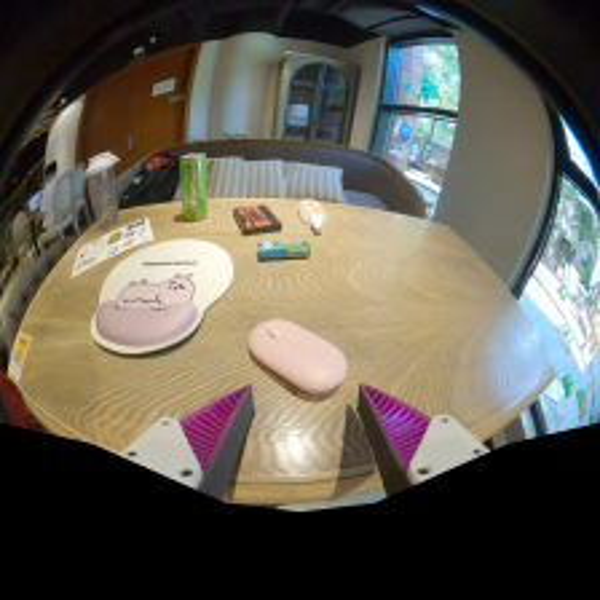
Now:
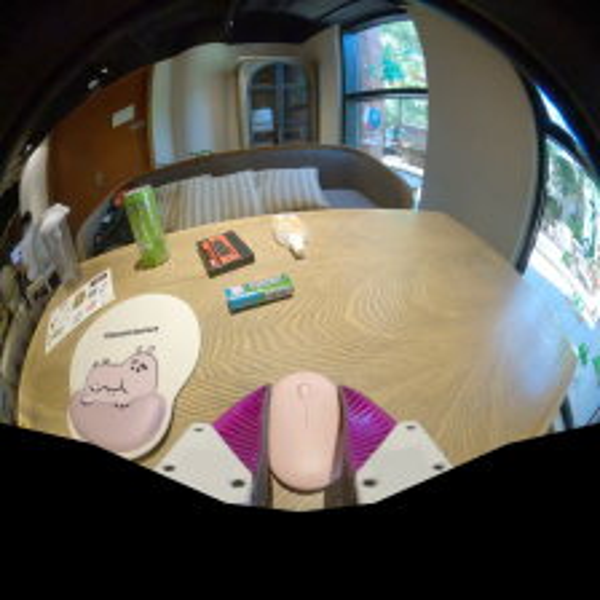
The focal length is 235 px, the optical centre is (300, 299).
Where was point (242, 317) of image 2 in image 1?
[267, 264]
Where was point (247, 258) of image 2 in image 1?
[276, 226]
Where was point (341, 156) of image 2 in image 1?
[366, 162]
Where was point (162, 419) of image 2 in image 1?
[192, 321]
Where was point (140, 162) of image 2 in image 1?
[174, 134]
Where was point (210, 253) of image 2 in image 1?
[245, 217]
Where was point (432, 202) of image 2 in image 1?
[443, 217]
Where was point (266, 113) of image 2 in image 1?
[303, 109]
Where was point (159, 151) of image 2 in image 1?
[193, 127]
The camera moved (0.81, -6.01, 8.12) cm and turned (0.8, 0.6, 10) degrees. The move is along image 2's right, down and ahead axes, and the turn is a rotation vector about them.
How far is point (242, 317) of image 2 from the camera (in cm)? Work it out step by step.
Match in image 1: (267, 264)
Lens distortion: small
Corrected for the turn = (267, 264) rotated by (-0.8, -0.6, -10) degrees = (259, 274)
Disparity in y = 274 − 317 = -43 px
Pixels from centre = 274 − 299 = -25 px
Depth = (focal length × move down − pixels from centre × move ahead) ÷ disparity = (235 × (-6.01) − (-25) × 8.12) ÷ (-43) = (-1412.35 − (-203)) ÷ (-43) = -1209.35 ÷ (-43) = 28.1 cm
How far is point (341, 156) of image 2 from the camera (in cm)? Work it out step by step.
Match in image 1: (366, 162)
Lens distortion: too large to triangulate
Depth by eye ≈ 124.6 cm
